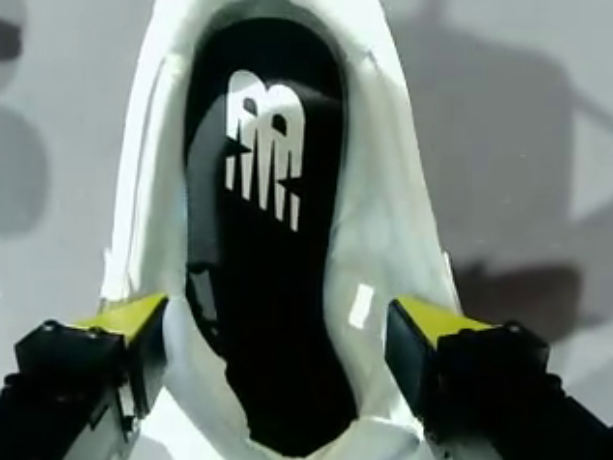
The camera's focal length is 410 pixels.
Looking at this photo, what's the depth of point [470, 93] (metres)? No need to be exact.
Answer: 0.19
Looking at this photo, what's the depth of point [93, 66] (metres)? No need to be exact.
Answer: 0.17
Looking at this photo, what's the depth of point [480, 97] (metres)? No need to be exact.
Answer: 0.19
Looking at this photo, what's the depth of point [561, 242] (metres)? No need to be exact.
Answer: 0.21
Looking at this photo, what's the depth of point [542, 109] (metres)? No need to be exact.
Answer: 0.19
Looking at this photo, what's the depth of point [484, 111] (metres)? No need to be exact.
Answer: 0.19
